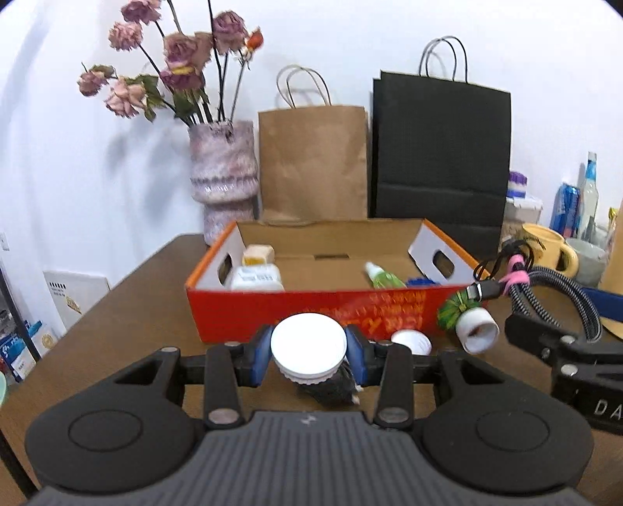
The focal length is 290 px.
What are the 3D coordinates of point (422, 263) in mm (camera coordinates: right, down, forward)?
(180, 6, 445)

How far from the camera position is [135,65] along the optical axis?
49.3 cm

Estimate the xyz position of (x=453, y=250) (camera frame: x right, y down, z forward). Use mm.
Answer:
(199, -14, 372)

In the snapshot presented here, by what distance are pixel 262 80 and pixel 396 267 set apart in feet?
1.485

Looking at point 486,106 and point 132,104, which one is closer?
point 132,104

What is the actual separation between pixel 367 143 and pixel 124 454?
568 mm

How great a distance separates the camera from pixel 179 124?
0.563 metres

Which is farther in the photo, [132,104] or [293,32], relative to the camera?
[293,32]

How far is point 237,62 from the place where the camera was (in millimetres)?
495

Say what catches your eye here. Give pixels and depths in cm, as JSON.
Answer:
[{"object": "red cardboard box", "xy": [285, 303], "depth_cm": 27.3}, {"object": "worktop", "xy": [129, 311], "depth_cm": 34.7}, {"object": "white ribbed cap", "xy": [308, 346], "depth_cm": 12.7}]

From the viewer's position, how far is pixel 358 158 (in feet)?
1.652

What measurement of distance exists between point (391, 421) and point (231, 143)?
0.495 m

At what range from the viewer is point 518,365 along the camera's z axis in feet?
0.799

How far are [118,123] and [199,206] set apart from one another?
0.331 metres

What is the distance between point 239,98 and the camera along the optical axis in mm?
529

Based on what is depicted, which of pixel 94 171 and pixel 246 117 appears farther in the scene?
pixel 94 171

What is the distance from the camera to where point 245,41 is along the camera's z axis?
338 mm

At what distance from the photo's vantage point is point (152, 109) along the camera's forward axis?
0.402 metres
